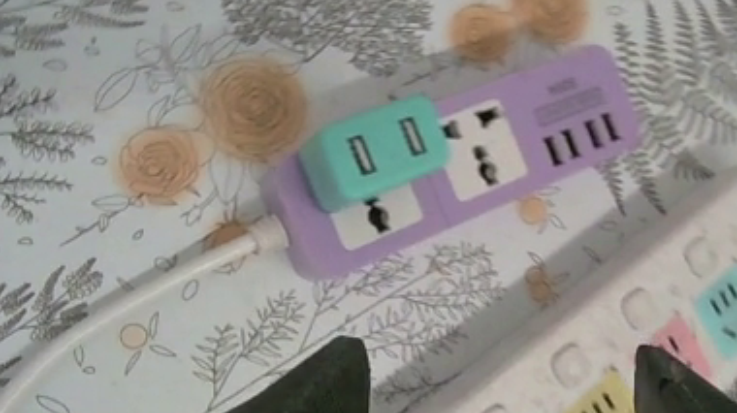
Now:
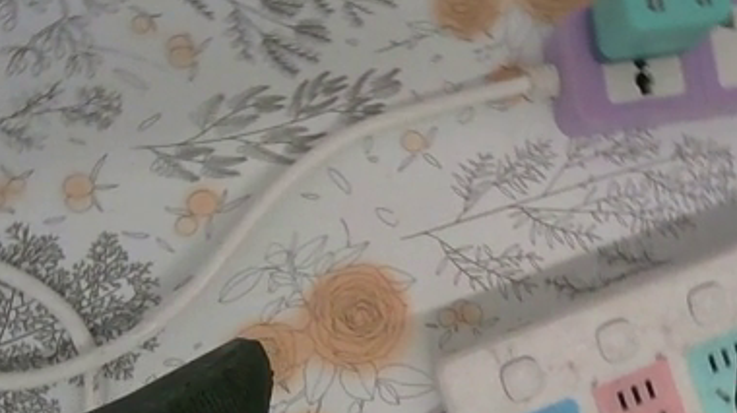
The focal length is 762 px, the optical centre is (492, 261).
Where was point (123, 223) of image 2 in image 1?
out of view
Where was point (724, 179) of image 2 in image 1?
[485, 279]
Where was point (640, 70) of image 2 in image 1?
[371, 206]
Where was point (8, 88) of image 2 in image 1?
out of view
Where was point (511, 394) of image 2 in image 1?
out of view
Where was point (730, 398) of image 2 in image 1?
out of view
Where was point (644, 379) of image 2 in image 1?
out of view
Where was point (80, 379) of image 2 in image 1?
out of view
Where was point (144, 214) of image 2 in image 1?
out of view
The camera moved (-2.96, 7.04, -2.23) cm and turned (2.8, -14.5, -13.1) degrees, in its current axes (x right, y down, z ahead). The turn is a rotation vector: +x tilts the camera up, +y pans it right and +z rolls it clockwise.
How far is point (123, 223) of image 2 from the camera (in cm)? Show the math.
In image 1: out of view, so can't triangulate
Depth ≈ 30.4 cm
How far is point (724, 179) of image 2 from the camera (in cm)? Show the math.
In image 1: (485, 279)
Lens distortion: small
Without the rotation = (485, 279) rotated by (-2.8, 14.5, 13.1) degrees = (672, 338)
Parallax in y = 338 − 179 = 159 px
Pixels from centre = 338 − 261 = 77 px
Depth = (focal length × move down − pixels from centre × move ahead) ÷ parallax = (762 × 7.04 − 77 × (-2.23)) ÷ 159 = (5364.48 − (-171.71)) ÷ 159 = 5536.19 ÷ 159 = 34.8 cm
